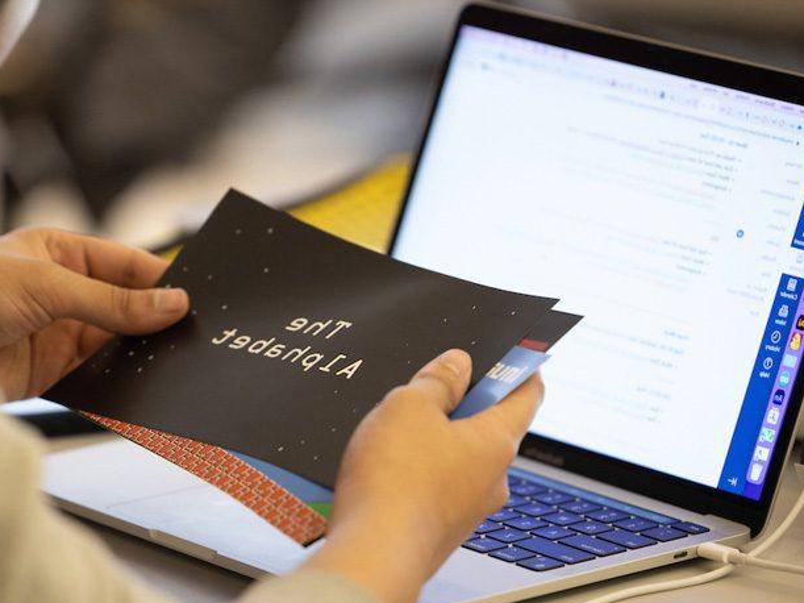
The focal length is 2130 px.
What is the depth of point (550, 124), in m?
1.037
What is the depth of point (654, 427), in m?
0.994
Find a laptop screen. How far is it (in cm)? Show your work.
Pixel: (641, 240)
Opposite edges: (455, 46), (791, 429)
Size in pixels = sqrt((791 - 455)^2 + (429 - 46)^2) = 509 px
True size ≈ 23.9 cm
Depth = focal length * true size / size in pixels = 2130 * 23.9 / 509 = 100.0 cm
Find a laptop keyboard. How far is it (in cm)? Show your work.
Pixel: (569, 528)
Opposite edges: (474, 531), (705, 528)
Size in pixels = sqrt((705 - 474)^2 + (531 - 528)^2) = 231 px
True size ≈ 10.3 cm
Depth = focal length * true size / size in pixels = 2130 * 10.3 / 231 = 95.0 cm
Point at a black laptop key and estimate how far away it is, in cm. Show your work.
Pixel: (592, 545)
Opposite edges: (562, 540), (623, 550)
Size in pixels = sqrt((623 - 562)^2 + (550 - 540)^2) = 62 px
True size ≈ 2.7 cm
Depth = focal length * true size / size in pixels = 2130 * 2.7 / 62 = 92.8 cm
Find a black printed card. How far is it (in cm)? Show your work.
Pixel: (290, 341)
Opposite edges: (45, 396), (554, 302)
Size in pixels = sqrt((554 - 45)^2 + (396 - 302)^2) = 518 px
True size ≈ 21.1 cm
Depth = focal length * true size / size in pixels = 2130 * 21.1 / 518 = 86.8 cm
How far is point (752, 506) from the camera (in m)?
0.963
